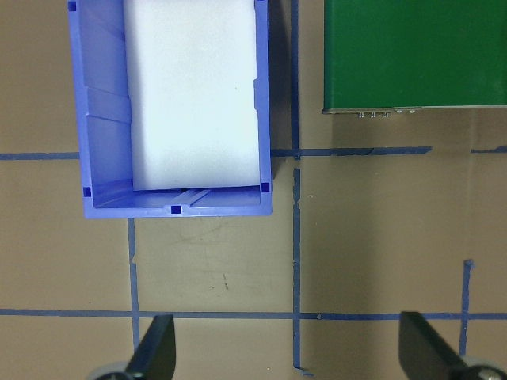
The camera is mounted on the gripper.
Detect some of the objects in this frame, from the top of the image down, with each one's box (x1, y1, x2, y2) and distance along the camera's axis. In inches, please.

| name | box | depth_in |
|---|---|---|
| white foam sheet | [124, 0, 260, 190] | 18.8 |
| blue plastic bin | [67, 0, 272, 218] | 16.1 |

